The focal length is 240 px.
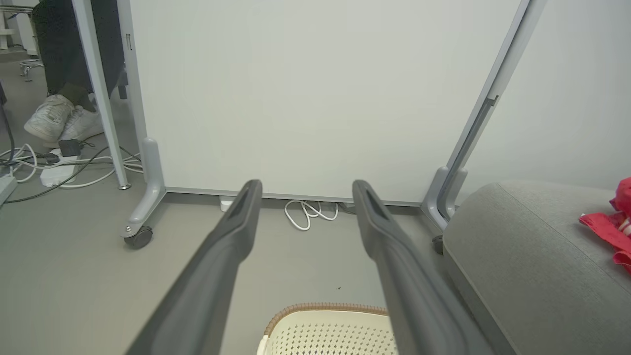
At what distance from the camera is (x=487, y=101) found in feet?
2.404

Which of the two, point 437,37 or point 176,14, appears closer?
point 176,14

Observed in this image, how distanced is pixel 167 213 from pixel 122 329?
35.8cm

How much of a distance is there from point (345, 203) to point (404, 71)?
20.11 inches

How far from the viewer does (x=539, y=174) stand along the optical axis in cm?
89.6

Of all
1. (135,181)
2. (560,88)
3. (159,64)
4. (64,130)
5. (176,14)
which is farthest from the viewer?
(64,130)

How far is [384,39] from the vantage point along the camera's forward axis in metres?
0.611

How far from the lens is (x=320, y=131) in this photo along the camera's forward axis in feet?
2.359

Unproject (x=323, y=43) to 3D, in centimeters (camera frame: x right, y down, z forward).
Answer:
(2.1, -31.6, 59.9)

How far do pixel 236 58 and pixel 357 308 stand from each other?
2.019 feet

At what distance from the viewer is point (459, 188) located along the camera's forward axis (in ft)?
2.895

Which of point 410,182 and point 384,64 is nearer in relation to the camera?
point 384,64

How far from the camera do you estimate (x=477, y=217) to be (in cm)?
56.9

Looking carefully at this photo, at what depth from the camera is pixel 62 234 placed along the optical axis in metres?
0.620

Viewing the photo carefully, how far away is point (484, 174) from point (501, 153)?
3.57 inches

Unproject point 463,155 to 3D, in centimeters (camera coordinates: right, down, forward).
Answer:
(50.9, -4.9, 81.9)

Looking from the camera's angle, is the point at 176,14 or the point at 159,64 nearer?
the point at 176,14

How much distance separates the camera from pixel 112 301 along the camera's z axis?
0.504 m

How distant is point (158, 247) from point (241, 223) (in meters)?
0.716

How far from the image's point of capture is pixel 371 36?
60.4cm

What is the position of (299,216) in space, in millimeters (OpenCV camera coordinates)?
(-54, 167, 847)

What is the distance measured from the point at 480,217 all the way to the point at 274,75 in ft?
2.030

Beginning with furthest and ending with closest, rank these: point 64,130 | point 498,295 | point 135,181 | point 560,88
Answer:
1. point 64,130
2. point 135,181
3. point 560,88
4. point 498,295
